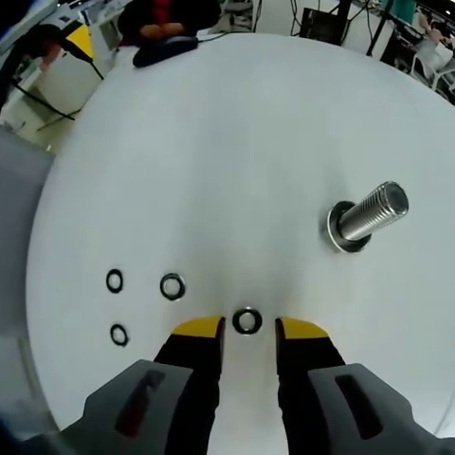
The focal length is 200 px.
**Could the gripper sweep through the whole left half of the photo and hit the large bolt seen at (x=353, y=223)?**
no

**To close the gap between the small washer seen at (x=247, y=319) and the large bolt seen at (x=353, y=223) by moving only the small washer seen at (x=247, y=319), which way should the arm slide it in the image, left or right?**
right

